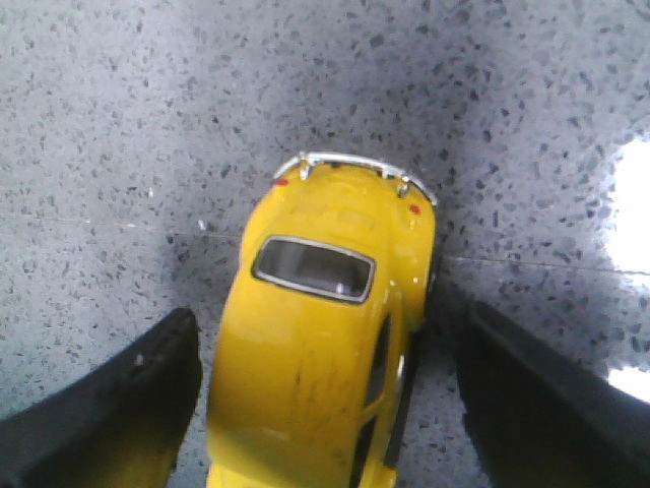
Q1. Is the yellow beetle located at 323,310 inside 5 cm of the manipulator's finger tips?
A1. yes

